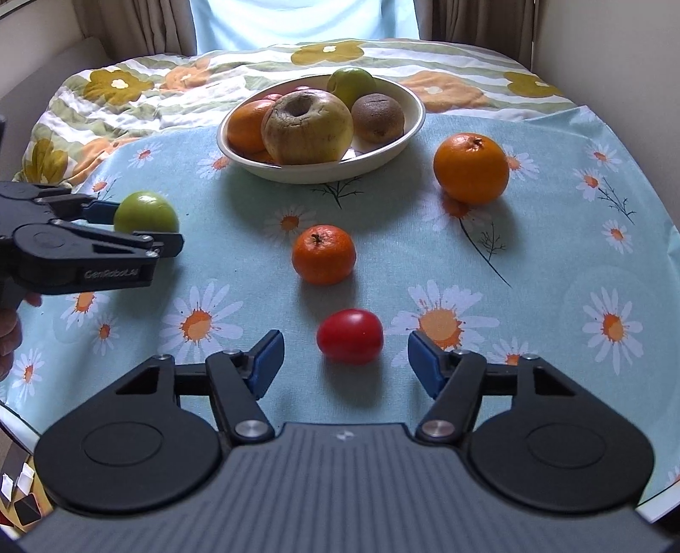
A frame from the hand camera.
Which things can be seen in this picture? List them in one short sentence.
There are two grippers, a bowl of fruit, several loose round fruits, a flowered tablecloth and curtains.
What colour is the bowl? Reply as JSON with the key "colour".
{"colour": "white"}
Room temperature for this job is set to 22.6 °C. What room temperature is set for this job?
22.6 °C
Not the pixel distance, the real one: how far is the spot at <412, 278> from the spot at <99, 267>?
18.3cm.
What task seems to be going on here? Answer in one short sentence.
Hand-held grippers are being used to pick up and move pieces of produce on a table.
Could you tell me how far apart the spot at <587, 326> and the red tomato @ <349, 335> really are?
16.2cm.
